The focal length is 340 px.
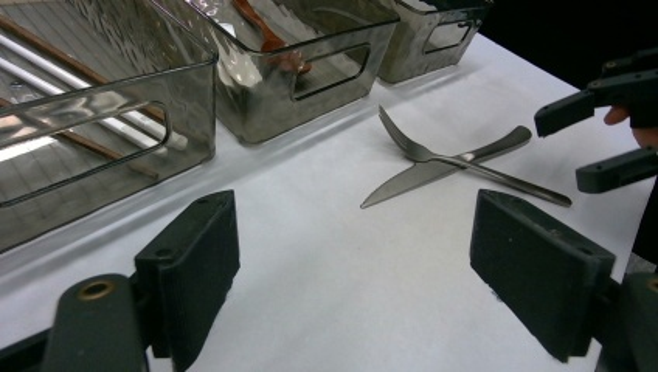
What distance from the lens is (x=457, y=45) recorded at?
0.383 metres

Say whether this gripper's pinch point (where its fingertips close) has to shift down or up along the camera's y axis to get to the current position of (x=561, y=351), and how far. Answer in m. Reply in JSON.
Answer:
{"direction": "down", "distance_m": 0.028}

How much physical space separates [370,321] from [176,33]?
0.204 metres

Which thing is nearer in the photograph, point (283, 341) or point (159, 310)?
point (159, 310)

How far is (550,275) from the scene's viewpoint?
2.87 inches

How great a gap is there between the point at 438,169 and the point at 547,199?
0.101 meters

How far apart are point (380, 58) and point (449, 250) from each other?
17.4 cm

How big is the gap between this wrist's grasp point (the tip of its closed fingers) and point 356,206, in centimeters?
12.3

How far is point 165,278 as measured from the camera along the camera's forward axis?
2.49 inches

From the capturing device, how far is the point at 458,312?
201mm

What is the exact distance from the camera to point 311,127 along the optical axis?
0.915ft

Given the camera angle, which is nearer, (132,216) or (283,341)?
(283,341)

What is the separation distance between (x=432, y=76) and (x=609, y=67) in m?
0.171

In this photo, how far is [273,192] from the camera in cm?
22.7

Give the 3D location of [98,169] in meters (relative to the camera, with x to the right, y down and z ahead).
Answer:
(-0.117, -0.009, 0.170)

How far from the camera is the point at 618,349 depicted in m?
0.061

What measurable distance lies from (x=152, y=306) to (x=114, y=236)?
0.467 feet

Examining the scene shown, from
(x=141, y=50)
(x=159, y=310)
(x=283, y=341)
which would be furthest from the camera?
(x=141, y=50)

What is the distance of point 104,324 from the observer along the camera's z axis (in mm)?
53

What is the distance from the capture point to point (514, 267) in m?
0.084

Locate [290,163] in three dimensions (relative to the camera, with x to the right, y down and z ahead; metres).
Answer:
(-0.028, -0.017, 0.248)

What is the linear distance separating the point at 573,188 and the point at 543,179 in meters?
0.031

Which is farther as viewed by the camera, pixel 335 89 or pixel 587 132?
pixel 587 132

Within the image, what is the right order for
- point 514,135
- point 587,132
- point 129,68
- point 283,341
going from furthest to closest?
point 587,132, point 514,135, point 129,68, point 283,341

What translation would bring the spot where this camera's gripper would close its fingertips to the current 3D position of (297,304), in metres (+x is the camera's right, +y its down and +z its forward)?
(-0.027, 0.056, 0.067)

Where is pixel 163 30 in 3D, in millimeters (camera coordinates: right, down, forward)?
(-105, -99, 212)

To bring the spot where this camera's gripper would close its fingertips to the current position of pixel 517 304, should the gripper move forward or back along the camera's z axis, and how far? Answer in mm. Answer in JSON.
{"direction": "back", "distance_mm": 30}
